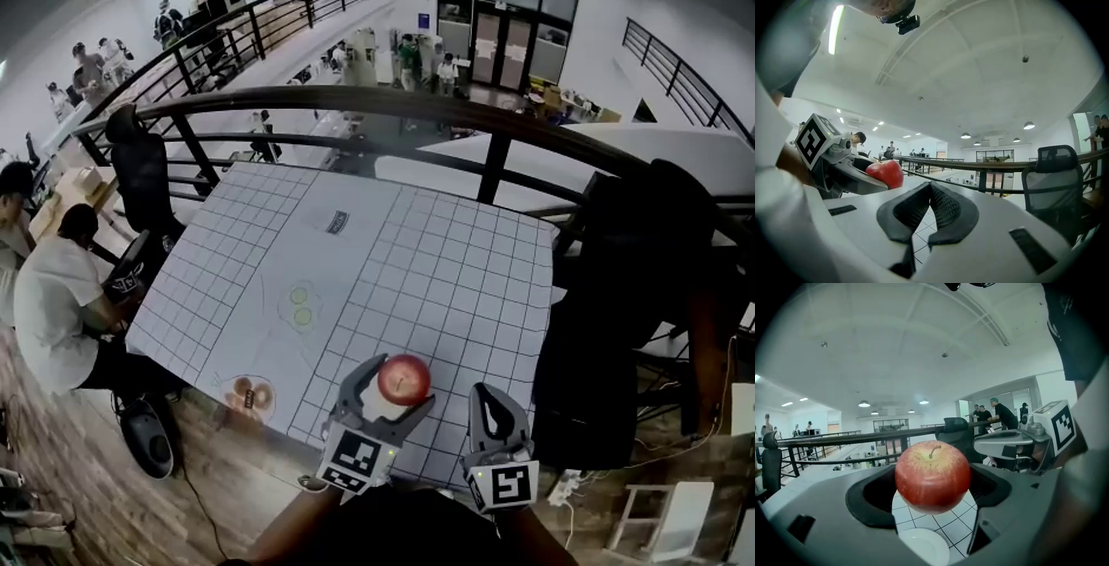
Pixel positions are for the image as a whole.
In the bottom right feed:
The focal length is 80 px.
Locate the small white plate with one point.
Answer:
(923,547)

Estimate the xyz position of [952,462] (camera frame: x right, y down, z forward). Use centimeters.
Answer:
(2.0, 3.9, 7.8)

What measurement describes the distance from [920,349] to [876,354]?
59.47 inches

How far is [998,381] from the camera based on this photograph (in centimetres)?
231.8

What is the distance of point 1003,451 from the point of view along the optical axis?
109 millimetres

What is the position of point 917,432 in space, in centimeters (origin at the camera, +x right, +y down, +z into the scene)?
(-14.9, 8.7, 83.1)

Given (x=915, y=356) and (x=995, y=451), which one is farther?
(x=915, y=356)

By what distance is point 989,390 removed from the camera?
9.867 ft

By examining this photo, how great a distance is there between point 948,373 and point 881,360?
3.113 m

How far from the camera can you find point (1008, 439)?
4.40 inches

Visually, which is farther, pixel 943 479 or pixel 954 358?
pixel 954 358

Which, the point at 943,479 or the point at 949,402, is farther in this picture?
the point at 949,402

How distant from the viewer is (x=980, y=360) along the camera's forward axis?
2.551 metres

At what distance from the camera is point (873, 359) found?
2.103 m

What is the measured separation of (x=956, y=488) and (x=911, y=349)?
3429 mm

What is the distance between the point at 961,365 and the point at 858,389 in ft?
17.275

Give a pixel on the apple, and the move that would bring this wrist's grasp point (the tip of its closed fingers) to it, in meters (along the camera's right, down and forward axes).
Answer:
(932, 475), offset (-0.008, -0.009, -0.044)

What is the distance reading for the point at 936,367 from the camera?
3.324 meters

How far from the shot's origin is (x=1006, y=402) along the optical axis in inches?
133.29
